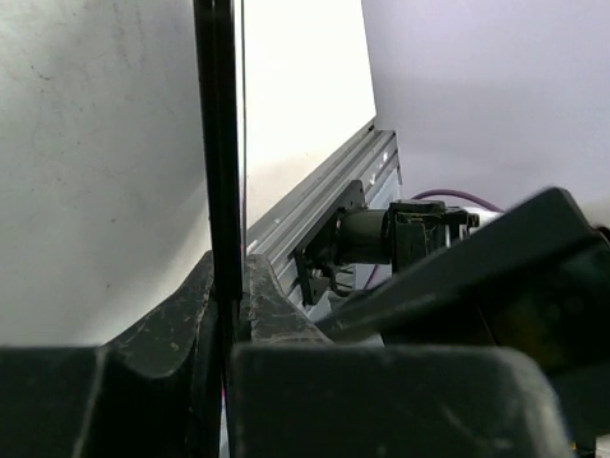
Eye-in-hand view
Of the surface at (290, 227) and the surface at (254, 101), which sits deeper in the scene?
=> The surface at (290, 227)
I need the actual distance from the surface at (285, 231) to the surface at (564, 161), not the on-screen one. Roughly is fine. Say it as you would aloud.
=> Forty-eight centimetres
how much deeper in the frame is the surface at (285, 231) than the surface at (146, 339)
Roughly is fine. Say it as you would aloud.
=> Forty centimetres
